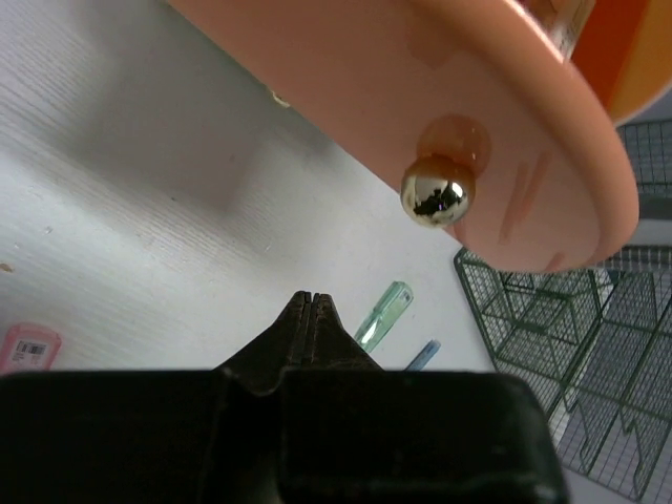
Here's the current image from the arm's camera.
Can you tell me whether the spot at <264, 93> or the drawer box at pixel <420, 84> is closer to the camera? the drawer box at pixel <420, 84>
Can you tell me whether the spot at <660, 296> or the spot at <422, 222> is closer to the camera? the spot at <422, 222>
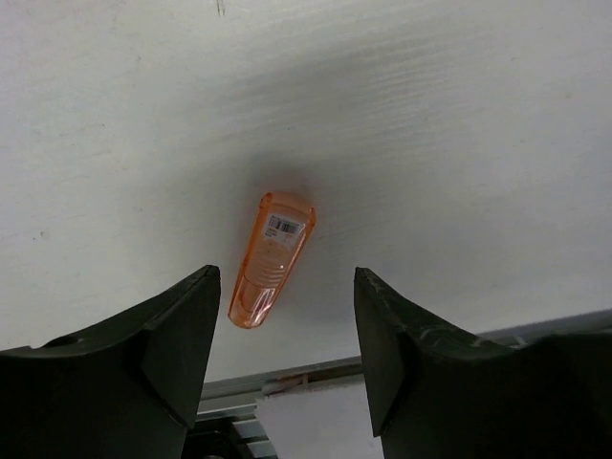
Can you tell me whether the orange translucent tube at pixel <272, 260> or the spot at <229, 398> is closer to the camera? the orange translucent tube at pixel <272, 260>
